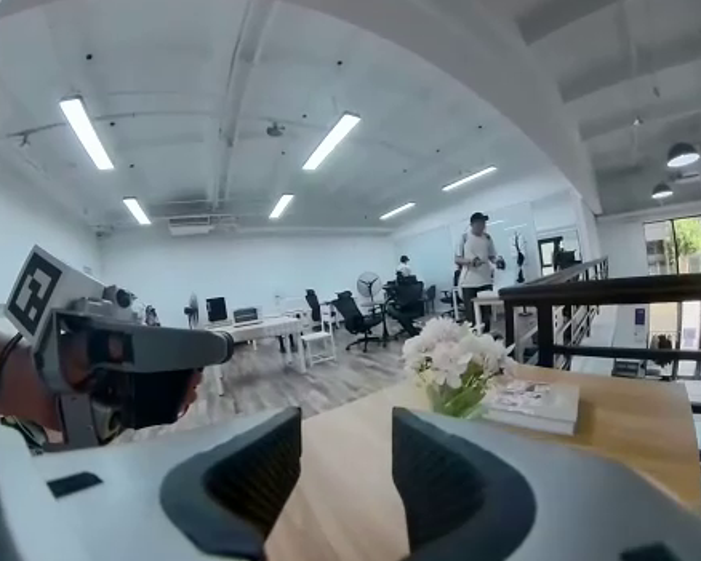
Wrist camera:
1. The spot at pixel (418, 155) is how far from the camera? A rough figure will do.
4.6 meters
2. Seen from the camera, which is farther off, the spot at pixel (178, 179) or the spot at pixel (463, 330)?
the spot at pixel (178, 179)
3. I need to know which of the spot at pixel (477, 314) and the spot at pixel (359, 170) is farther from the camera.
the spot at pixel (359, 170)
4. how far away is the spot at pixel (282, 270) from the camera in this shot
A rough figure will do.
5.6 meters
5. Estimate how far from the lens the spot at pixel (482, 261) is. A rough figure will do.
3.0 meters
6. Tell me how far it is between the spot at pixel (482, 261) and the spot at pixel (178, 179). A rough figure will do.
5.0 meters
